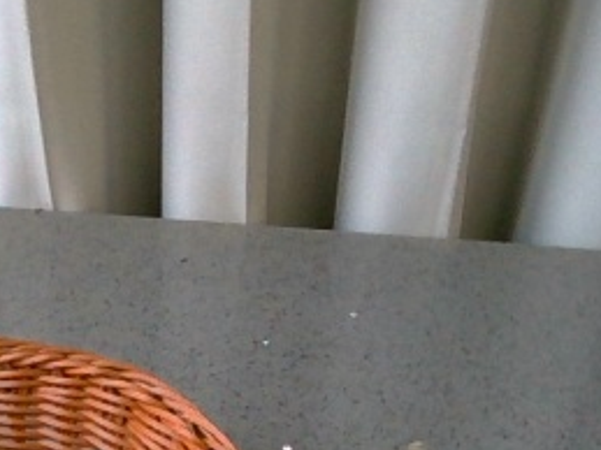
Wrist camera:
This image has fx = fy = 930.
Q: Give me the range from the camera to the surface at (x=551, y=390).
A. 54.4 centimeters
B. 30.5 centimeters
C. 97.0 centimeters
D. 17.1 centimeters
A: A
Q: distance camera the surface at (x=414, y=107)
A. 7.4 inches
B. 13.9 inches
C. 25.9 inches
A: C
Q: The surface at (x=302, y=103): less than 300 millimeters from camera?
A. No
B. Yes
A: A
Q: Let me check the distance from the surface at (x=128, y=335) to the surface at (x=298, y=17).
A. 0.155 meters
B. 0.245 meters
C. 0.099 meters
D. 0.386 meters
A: B
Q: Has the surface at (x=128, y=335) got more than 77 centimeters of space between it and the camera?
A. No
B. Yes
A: A
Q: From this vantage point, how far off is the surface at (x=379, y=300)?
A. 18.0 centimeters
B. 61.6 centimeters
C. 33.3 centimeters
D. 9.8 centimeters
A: B
